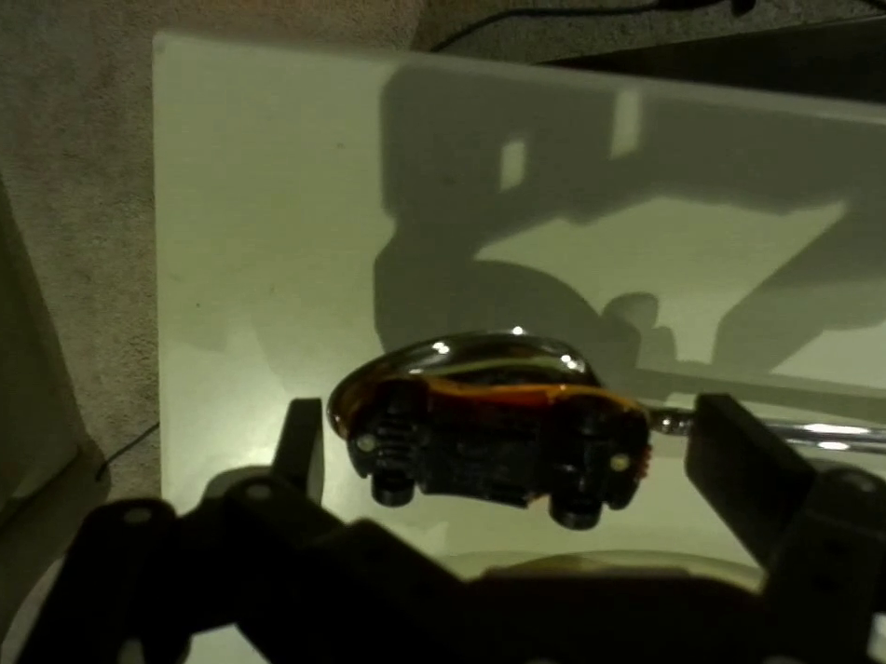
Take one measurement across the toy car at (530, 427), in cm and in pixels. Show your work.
Physical size ~ 6.9 cm
Edge pixels: (329, 402), (650, 442)
Size in pixels = sqrt((650 - 329)**2 + (442 - 402)**2) = 323 px
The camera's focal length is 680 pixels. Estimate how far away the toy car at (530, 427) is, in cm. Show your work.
Depth = focal length * physical size / size in pixels = 680 * 6.9 / 323 = 14.5 cm
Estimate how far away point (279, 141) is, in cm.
16.5
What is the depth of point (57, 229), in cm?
142.1
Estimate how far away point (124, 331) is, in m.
1.469
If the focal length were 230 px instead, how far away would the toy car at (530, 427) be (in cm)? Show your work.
Depth = focal length * physical size / size in pixels = 230 * 6.9 / 323 = 4.9 cm
